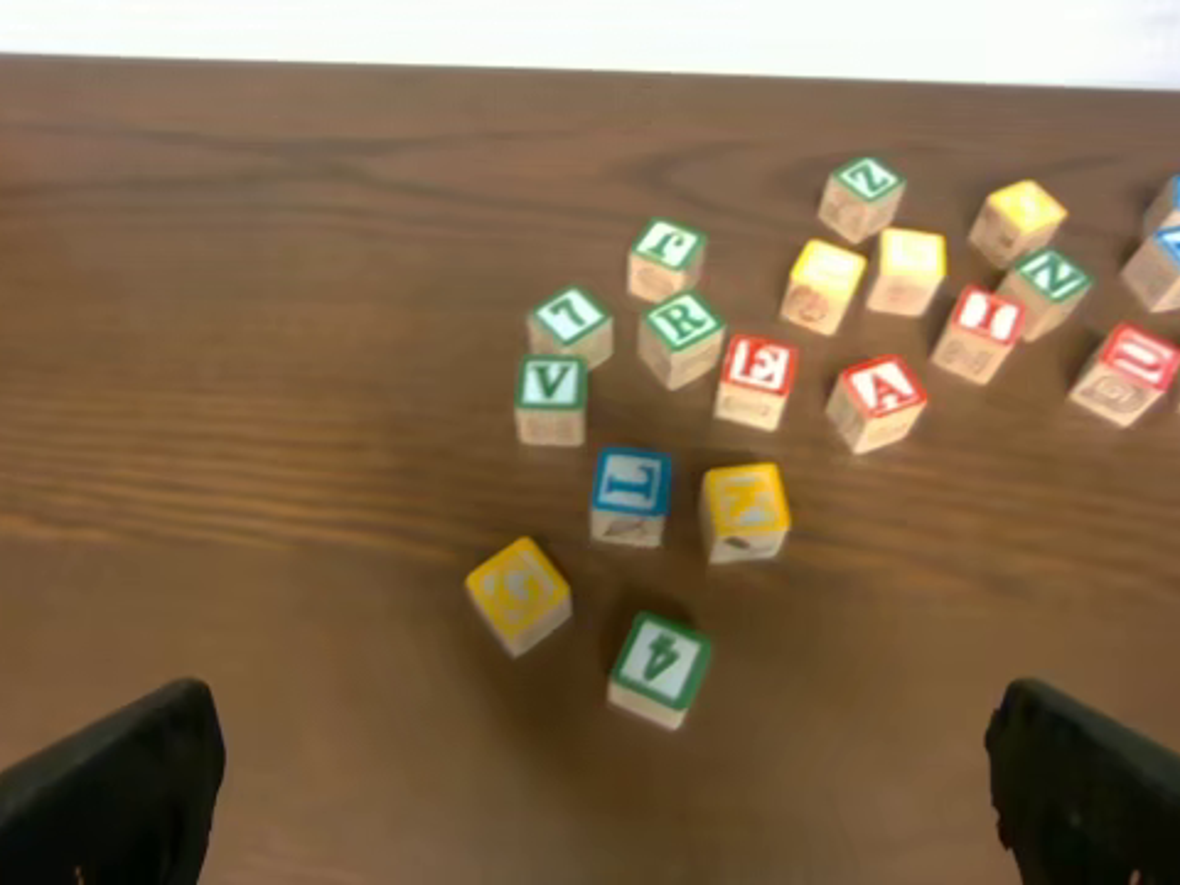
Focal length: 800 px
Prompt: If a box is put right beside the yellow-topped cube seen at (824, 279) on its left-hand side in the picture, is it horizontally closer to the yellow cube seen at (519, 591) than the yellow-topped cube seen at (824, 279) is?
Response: Yes.

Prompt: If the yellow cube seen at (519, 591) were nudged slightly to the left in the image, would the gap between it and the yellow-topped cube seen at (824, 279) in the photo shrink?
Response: No.

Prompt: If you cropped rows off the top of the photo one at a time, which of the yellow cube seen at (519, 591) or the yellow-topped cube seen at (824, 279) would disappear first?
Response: The yellow-topped cube.

